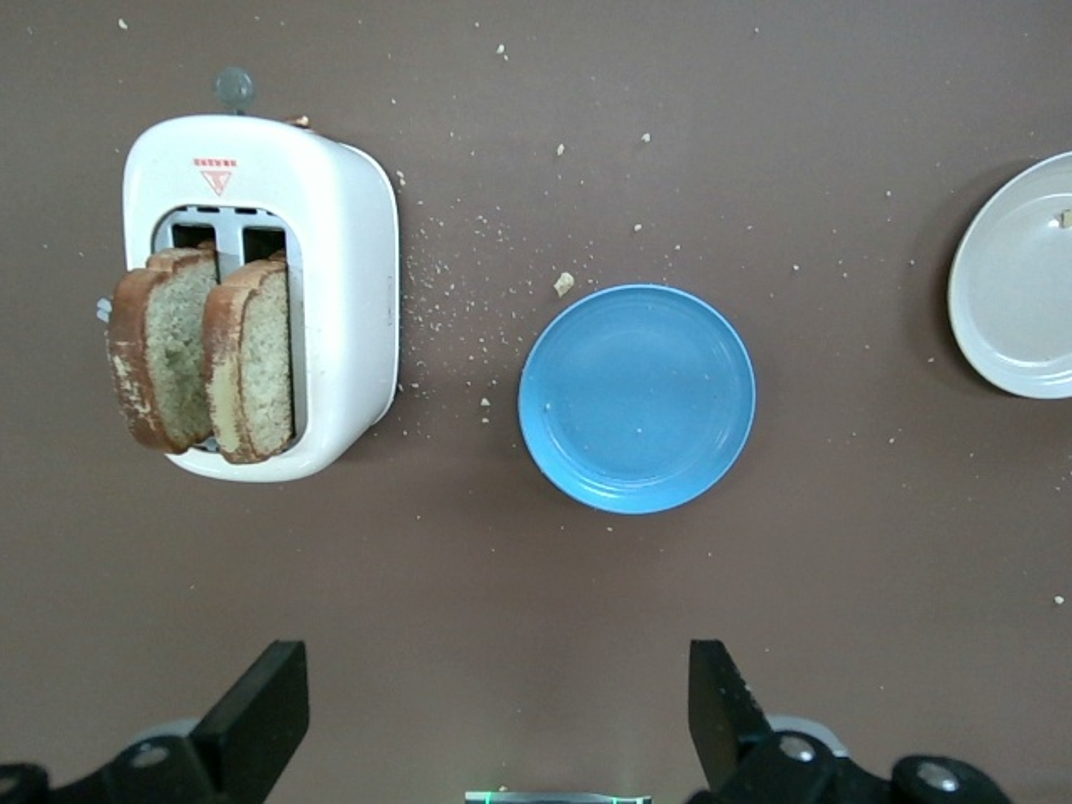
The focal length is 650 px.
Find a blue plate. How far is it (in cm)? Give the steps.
Location: (639, 381)
Opposite edges: (520, 399), (754, 399)
Span in the image = 754 - 520 = 234 px
True span ≈ 19.6 cm
Distance from the camera = focal length × true span / span in the image = 650 × 19.6 / 234 = 54.4 cm
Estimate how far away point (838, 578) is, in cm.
61.0
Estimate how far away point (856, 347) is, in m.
0.553
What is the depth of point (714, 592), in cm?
61.3
